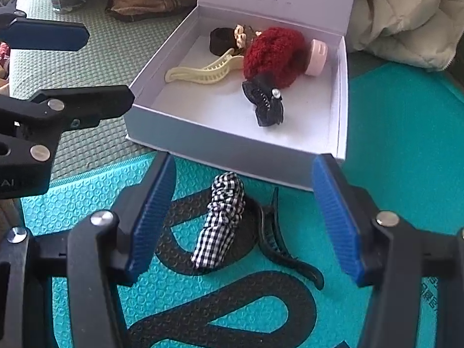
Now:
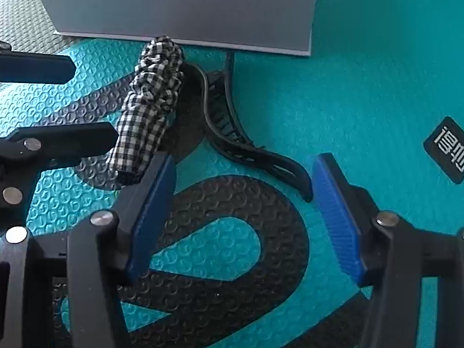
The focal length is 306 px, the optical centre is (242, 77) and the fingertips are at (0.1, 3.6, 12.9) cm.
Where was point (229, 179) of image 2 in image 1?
[271, 273]
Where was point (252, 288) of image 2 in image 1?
[281, 337]
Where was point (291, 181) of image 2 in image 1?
[309, 276]
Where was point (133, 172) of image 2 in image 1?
[210, 267]
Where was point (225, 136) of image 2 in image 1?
[272, 249]
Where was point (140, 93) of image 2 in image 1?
[220, 217]
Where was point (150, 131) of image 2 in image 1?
[225, 243]
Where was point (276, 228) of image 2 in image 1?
[298, 303]
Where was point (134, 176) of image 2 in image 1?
[210, 270]
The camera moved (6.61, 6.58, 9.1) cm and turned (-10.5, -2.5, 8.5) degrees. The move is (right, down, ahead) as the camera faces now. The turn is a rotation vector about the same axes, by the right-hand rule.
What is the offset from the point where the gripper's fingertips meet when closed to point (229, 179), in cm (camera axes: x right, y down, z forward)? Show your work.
Same point in image 1: (271, 273)
Lens distortion: too large to triangulate
Depth by eye: about 16.7 cm
Right of the camera: about -0.7 cm
Down from the camera: about 5.8 cm
Offset = (right, down, depth) - fingertips = (-0.7, 5.8, 16.7) - (0.1, 3.6, 12.9) = (-0.8, 2.2, 3.8) cm
Between the fingers? no
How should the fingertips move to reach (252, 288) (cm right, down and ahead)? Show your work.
Same point in image 1: (281, 337)
Lens distortion: too large to triangulate
Depth by eye: about 12.8 cm
Right of the camera: about 0.5 cm
Down from the camera: about 10.7 cm
Offset = (right, down, depth) - fingertips = (0.5, 10.7, 12.8) - (0.1, 3.6, 12.9) = (0.4, 7.1, -0.1) cm
Between the fingers? no
